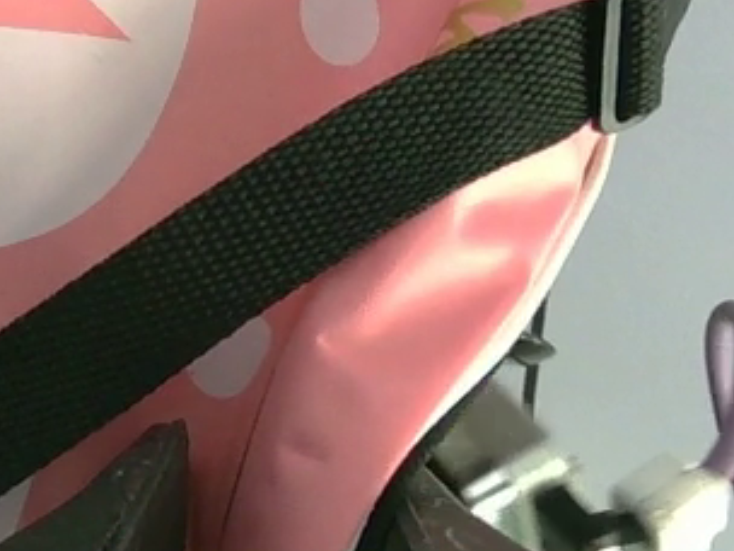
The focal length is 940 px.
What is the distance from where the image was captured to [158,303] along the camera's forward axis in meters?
0.125

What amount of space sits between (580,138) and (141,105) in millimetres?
82

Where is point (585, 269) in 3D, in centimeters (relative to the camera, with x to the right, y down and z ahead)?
(18.2, -0.4, 81.0)

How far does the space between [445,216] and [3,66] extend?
92mm

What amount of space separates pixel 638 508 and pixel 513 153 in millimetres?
101

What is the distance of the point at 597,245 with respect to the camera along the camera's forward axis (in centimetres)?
80.1

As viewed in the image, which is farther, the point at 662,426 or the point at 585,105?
the point at 662,426

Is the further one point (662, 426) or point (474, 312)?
point (662, 426)

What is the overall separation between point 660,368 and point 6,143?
71.1 centimetres

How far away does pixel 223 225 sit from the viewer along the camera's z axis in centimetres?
12.5

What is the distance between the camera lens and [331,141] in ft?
0.412

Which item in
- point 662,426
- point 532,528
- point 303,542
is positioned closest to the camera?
point 303,542

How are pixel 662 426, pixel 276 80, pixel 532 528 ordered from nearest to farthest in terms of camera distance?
pixel 276 80, pixel 532 528, pixel 662 426

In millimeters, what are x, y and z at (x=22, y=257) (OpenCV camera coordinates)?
(-64, -3, 171)

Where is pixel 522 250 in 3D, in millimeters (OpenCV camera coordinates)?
(21, -3, 130)

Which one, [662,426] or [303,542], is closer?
[303,542]

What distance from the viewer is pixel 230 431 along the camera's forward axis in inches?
5.32

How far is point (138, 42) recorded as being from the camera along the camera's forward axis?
172 millimetres

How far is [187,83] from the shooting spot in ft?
0.567

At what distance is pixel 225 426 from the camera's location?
13.6 centimetres

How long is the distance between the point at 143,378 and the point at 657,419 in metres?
0.743

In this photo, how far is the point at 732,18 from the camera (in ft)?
2.392
